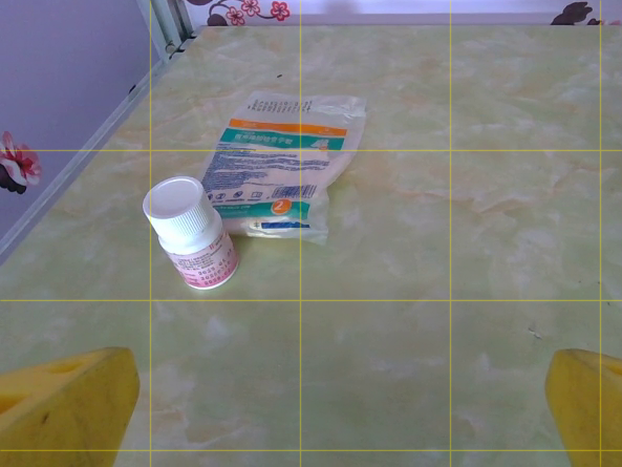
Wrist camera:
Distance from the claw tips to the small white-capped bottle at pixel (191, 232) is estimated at 10 centimeters.
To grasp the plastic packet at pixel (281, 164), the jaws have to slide left.
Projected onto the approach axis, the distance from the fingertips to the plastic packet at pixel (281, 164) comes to 16 centimeters.
